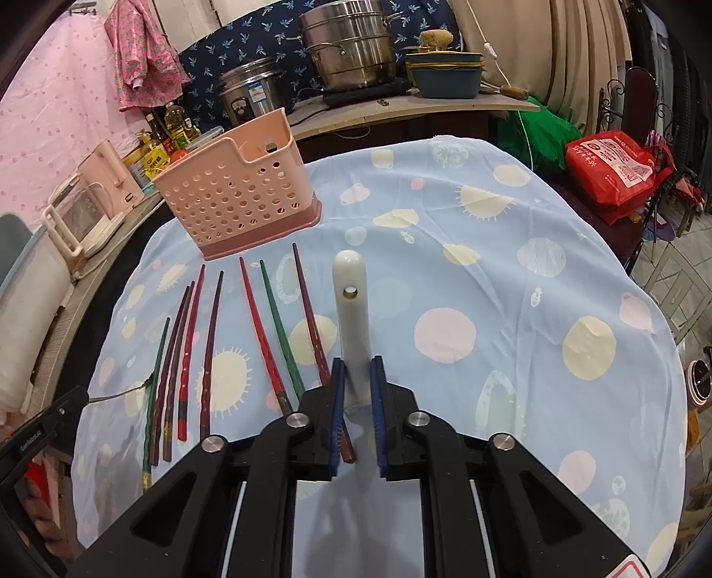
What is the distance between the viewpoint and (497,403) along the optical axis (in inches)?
6.04

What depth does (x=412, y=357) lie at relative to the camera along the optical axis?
192 mm

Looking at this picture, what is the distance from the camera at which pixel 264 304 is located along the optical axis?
0.873ft

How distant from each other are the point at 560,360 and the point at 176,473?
0.215 meters

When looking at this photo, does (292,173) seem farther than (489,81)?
No

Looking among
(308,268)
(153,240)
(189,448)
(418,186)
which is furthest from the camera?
(153,240)

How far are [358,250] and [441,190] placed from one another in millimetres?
129

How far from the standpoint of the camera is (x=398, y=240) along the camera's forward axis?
26.1cm

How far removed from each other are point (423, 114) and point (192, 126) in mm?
903

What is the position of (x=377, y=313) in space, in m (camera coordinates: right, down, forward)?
(0.016, 0.011, 0.225)

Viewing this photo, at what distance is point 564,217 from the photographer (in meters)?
0.210

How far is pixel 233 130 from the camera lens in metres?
0.273

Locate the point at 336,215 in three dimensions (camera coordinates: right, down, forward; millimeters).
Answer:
(-27, -104, 332)

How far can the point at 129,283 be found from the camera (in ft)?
1.295

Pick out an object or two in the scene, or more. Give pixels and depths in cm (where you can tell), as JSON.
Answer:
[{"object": "pale ceramic soup spoon", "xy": [352, 311]}, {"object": "pink perforated plastic utensil basket", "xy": [240, 200], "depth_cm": 29.2}]

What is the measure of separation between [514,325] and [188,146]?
1062mm

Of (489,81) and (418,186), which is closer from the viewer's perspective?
(418,186)

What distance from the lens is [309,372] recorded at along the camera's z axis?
206mm
